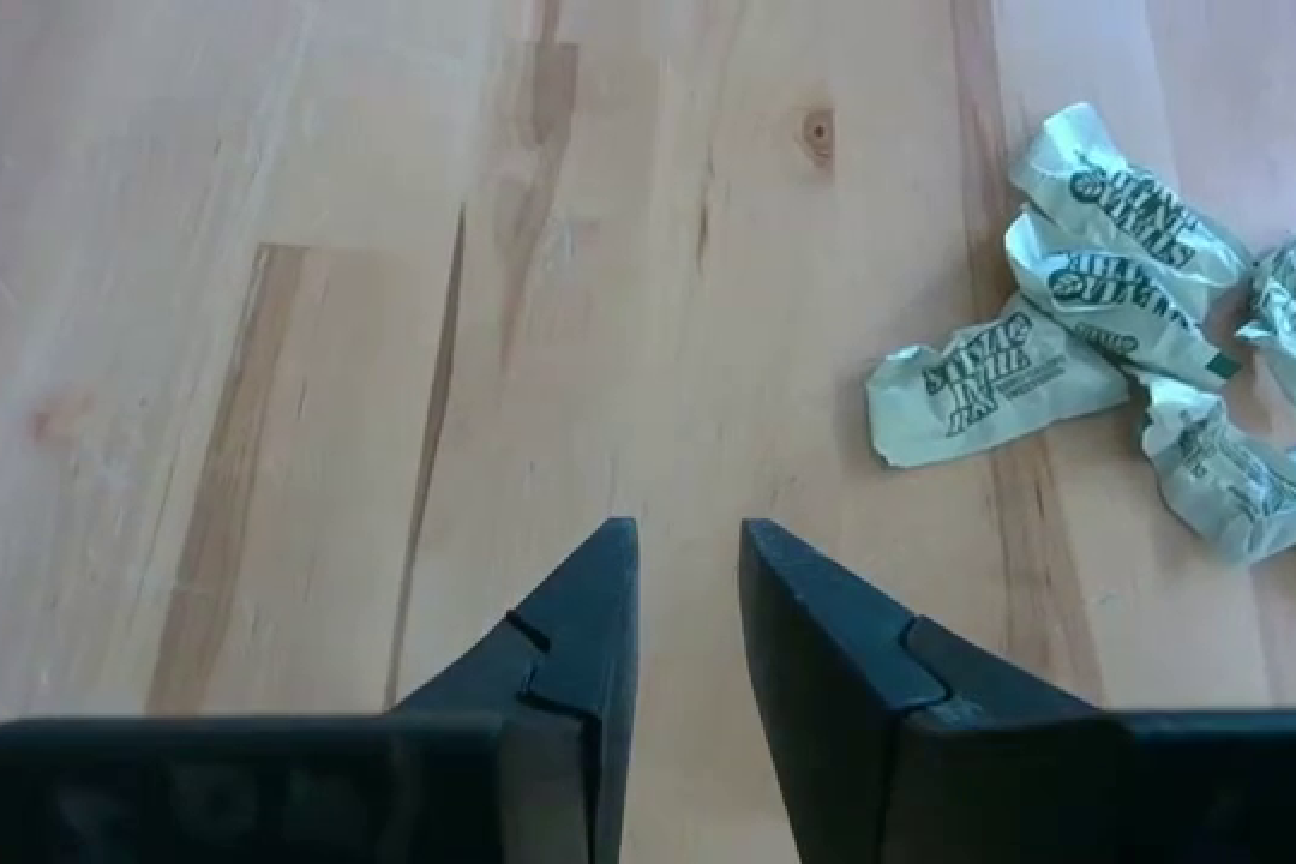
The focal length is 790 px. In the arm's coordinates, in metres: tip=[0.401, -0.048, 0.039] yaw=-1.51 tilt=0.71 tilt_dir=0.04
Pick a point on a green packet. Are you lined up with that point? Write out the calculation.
Green packet: pixel (1093, 286)
Where the gripper would land if lowered vertically: (679, 606)
Gap right in the picture ≈ 0.092 m
Gap up in the picture ≈ 0.069 m
Picture right, in the arm's axes = (cos(yaw), sin(yaw)) = (cos(-1.51), sin(-1.51)) = (0.061, -0.998)
Picture up, in the arm's axes = (-sin(yaw), cos(yaw)) = (0.998, 0.061)
Move = gap right × picture right + gap up × picture up = 0.092 × (0.061, -0.998) + 0.069 × (0.998, 0.061) = (0.074, -0.088) m
New position = tip + move = (0.401, -0.048) + (0.074, -0.088) = (0.475, -0.136) m
Length of the move = √(0.074² + (-0.088)²) = 0.115 m
Lined up (within 0.02 m)? 0.115 ≥ 0.02, so no
